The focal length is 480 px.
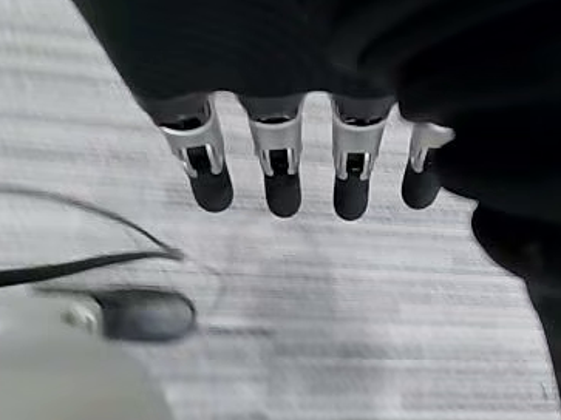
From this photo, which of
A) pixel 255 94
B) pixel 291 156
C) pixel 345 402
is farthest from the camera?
pixel 345 402

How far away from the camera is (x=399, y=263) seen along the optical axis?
0.584m

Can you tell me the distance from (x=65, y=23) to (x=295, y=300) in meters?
0.409

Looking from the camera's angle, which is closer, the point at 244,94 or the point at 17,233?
the point at 244,94

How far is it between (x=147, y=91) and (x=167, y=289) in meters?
0.483

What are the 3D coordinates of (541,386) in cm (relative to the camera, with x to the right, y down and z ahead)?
(34.5, 23.4, 58.0)

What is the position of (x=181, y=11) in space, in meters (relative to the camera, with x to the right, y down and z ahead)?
(-0.015, -0.030, 0.081)

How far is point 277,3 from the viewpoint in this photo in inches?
2.90

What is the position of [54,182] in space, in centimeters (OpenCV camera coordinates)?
(-24.9, -2.7, 58.6)

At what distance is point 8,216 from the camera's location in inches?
22.82

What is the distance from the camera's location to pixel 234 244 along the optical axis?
0.579 meters

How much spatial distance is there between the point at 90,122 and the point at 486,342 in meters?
0.546

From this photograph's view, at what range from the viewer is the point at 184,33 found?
0.282 ft

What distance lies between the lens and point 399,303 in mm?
579

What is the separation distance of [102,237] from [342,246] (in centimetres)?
27.5

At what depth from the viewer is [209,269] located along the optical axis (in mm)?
574

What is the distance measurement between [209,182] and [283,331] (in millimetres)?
415

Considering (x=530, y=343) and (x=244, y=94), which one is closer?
(x=244, y=94)

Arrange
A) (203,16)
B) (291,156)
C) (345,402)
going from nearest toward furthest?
(203,16) < (291,156) < (345,402)

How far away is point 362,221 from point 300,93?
0.494 m

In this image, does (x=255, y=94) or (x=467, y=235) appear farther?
(x=467, y=235)

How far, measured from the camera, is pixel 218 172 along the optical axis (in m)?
0.181

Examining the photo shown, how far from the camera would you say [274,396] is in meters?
0.562
